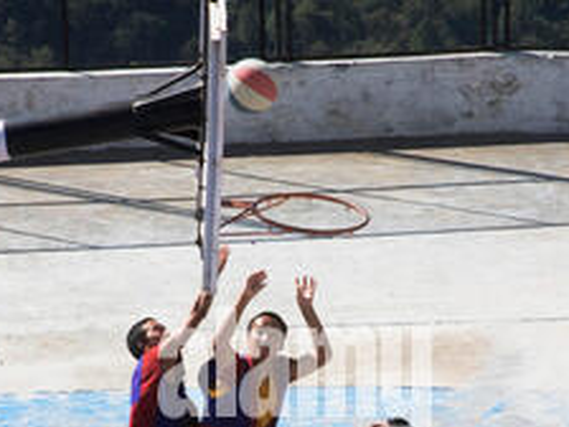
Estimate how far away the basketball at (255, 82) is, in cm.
1634.6
